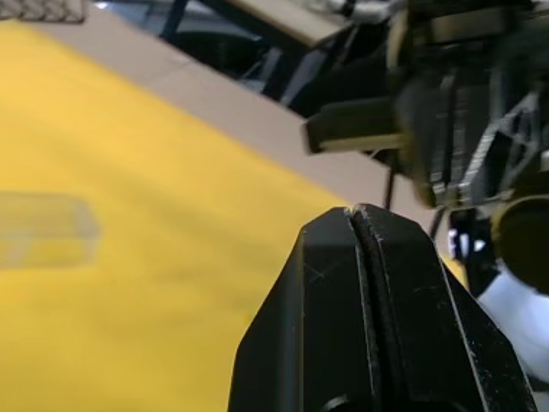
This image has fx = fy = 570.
Where along the depth axis is the spot at (195, 276), counting from the camera?
A: 354 mm
B: 591 mm
C: 212 mm
Answer: A
Where along the depth axis is the spot at (486, 62), counting from the camera?
A: 529 mm
B: 284 mm
C: 153 mm
D: 983 mm
Answer: C
Where along the depth axis is the spot at (396, 373), counting from the camera?
A: 29 mm
B: 61 mm
Answer: B
Where along the depth axis is the spot at (357, 139), counting from the camera?
A: 58 mm
B: 108 mm
C: 204 mm
Answer: C
Where along the depth axis is the spot at (425, 281), counting from the camera?
A: 152 mm
B: 48 mm
C: 104 mm
D: 71 mm
Answer: D
Where along the depth axis is the spot at (161, 285), counting from the camera?
A: 832 mm
B: 527 mm
C: 334 mm
D: 212 mm
Answer: C
